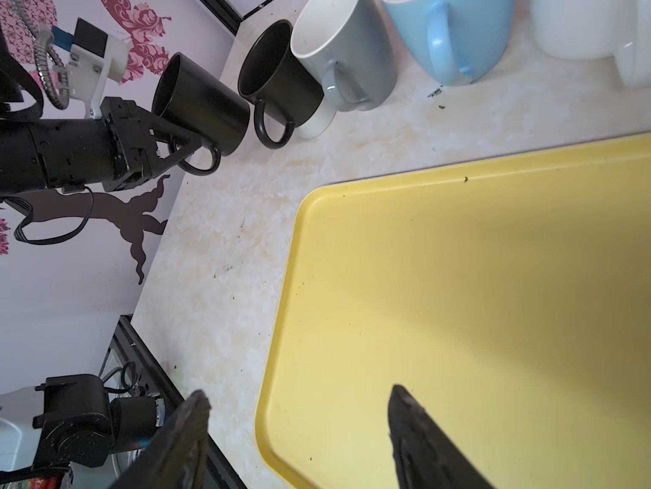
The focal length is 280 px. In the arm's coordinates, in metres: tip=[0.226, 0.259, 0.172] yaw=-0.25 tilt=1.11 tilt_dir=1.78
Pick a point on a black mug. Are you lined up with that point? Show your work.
Black mug: pixel (200, 108)
Spot straight below the gripper: (448, 404)
Error right in the image ~ -0.162 m
Error up in the image ~ 0.274 m
Image right, in the arm's axes = (cos(yaw), sin(yaw)) = (cos(-0.25), sin(-0.25)) = (0.969, -0.247)
Image up, in the arm's axes = (-sin(yaw), cos(yaw)) = (0.247, 0.969)
Move = error right * image right + error up * image up = -0.162 * (0.969, -0.247) + 0.274 * (0.247, 0.969) = (-0.089, 0.306) m
Goal = tip + move = (0.226, 0.259) + (-0.089, 0.306) = (0.137, 0.565) m
Distance to move = sqrt((-0.089)**2 + 0.306**2) = 0.319 m
Lined up (within 0.02 m)? 0.319 >= 0.02, so no
